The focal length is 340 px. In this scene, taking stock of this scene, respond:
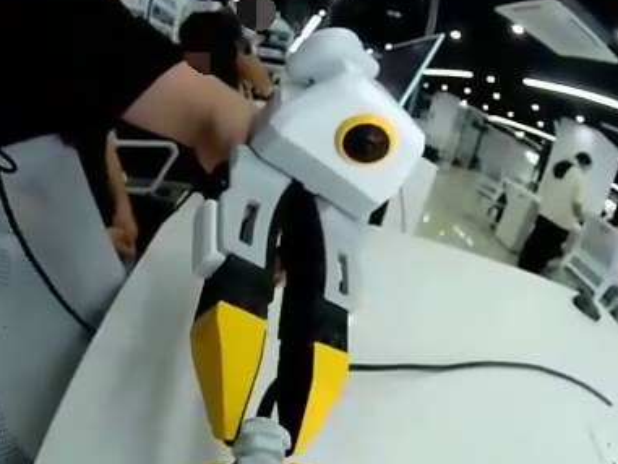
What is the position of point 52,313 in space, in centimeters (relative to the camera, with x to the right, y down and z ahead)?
(-20.1, 5.7, 21.1)

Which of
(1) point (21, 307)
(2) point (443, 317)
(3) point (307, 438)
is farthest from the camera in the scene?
(2) point (443, 317)

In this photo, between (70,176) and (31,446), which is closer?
(31,446)

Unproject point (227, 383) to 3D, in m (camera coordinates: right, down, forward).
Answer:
(-0.026, 0.050, 0.105)

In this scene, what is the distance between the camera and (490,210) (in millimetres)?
4117

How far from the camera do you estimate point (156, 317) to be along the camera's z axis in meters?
0.28

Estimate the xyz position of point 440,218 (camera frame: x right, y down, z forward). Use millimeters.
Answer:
(1527, -210, 3808)

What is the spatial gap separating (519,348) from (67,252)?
1.821ft

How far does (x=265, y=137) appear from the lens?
0.16 m

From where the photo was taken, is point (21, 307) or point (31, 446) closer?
point (31, 446)

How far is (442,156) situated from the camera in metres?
5.49

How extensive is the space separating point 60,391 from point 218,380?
0.20 m

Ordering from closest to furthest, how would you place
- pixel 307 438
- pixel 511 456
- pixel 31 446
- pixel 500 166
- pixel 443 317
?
pixel 307 438 < pixel 31 446 < pixel 511 456 < pixel 443 317 < pixel 500 166

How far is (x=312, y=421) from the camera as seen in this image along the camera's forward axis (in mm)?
119

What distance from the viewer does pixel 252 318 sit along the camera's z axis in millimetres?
122

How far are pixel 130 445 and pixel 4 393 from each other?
9.8 centimetres

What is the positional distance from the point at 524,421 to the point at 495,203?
439.5cm

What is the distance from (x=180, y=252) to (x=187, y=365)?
0.606ft

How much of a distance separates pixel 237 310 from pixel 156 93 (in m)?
0.23

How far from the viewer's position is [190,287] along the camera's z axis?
0.34m

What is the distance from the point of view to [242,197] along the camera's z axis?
15.4 centimetres

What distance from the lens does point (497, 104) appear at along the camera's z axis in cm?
490.1

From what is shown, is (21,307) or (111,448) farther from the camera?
(21,307)
